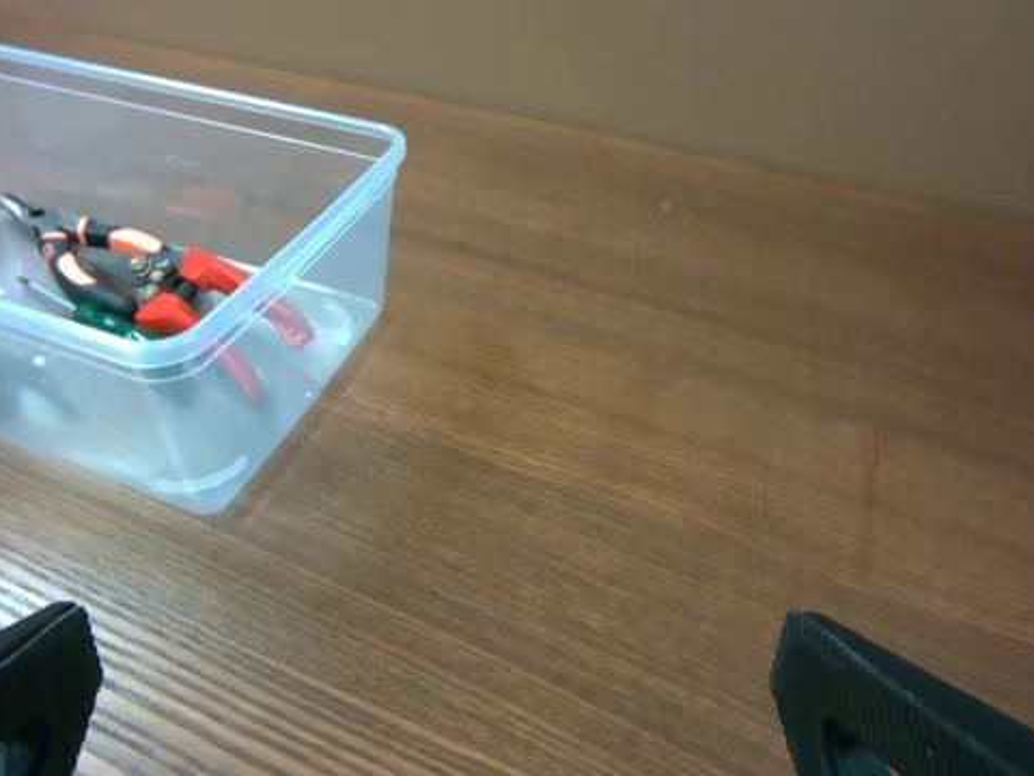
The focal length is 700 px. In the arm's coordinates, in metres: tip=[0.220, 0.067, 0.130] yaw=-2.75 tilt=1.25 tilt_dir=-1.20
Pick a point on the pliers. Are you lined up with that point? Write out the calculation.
Pliers: at (151, 272)
Going straight down, the gripper lands: below the image
Offset right in the image ≈ -0.147 m
Offset up in the image ≈ 0.271 m
Image right, in the arm's axes = (cos(yaw), sin(yaw)) = (cos(-2.75), sin(-2.75)) = (-0.924, -0.382)
Image up, in the arm's axes = (-sin(yaw), cos(yaw)) = (0.382, -0.924)
Move = offset right × image right + offset up × image up = -0.147 × (-0.924, -0.382) + 0.271 × (0.382, -0.924) = (0.239, -0.194) m
Goal = tip + move = (0.220, 0.067) + (0.239, -0.194) = (0.459, -0.127) m
Distance to move = √(0.239² + (-0.194)²) = 0.308 m
Lined up (within 0.02 m)? 0.308 ≥ 0.02, so no
